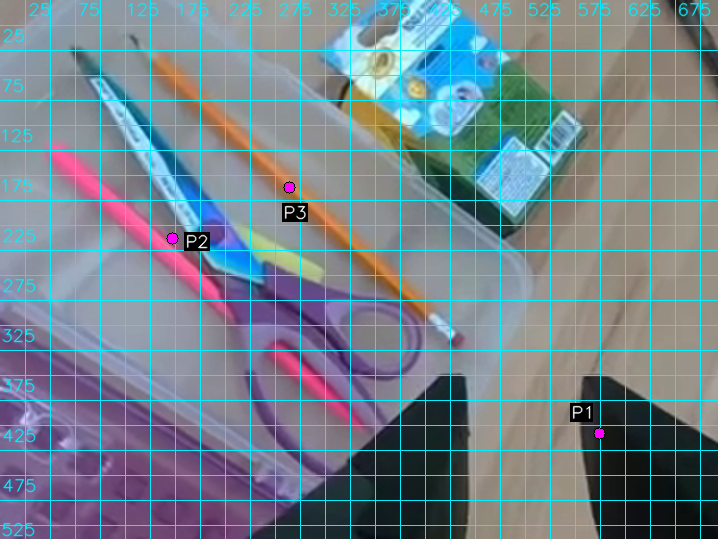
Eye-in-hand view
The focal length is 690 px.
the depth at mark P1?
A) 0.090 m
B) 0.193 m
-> A)
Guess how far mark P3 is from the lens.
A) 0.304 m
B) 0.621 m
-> A)
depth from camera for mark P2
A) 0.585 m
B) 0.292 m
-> B)
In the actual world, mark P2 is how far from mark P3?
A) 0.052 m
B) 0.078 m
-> A)
